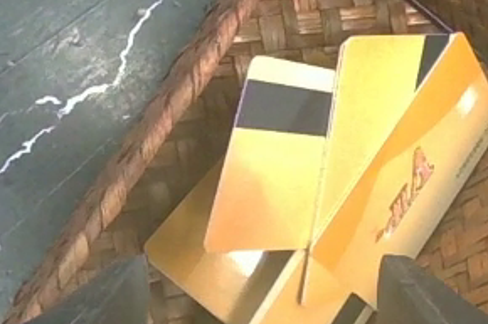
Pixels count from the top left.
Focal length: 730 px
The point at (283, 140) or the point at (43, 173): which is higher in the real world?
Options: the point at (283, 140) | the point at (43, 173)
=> the point at (283, 140)
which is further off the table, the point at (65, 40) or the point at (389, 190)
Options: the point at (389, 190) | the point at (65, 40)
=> the point at (389, 190)
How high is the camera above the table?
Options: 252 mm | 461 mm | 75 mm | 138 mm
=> 252 mm
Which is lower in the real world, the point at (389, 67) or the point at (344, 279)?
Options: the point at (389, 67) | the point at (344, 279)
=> the point at (344, 279)
